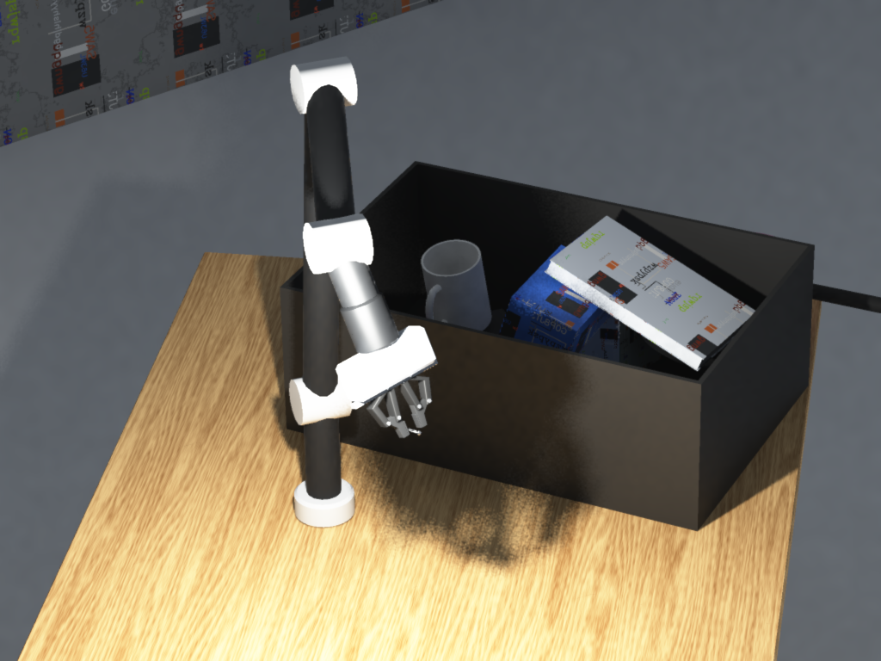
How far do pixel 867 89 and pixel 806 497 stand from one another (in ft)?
5.49

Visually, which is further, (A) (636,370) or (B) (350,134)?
(B) (350,134)

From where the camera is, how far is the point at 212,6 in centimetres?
744.1

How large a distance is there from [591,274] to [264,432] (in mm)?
498

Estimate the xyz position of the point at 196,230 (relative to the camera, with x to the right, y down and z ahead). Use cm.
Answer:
(-50.1, -20.6, 689.4)

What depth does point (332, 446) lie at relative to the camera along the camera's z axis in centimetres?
428.9

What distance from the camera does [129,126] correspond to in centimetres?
731.0

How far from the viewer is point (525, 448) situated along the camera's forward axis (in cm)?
437.3

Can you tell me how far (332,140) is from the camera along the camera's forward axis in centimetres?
389.8

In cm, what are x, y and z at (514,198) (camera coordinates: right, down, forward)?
(10.3, -18.4, 468.6)

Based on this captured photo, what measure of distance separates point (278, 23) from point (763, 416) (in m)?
3.32

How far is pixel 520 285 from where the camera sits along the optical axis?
475.1 cm

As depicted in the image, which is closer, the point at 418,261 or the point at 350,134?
the point at 418,261

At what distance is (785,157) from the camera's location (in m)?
7.13

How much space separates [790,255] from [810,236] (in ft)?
7.62

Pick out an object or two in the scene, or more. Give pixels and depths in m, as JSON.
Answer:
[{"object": "book", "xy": [650, 292], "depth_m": 4.438}]

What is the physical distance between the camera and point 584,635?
4.11 meters

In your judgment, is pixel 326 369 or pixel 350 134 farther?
pixel 350 134
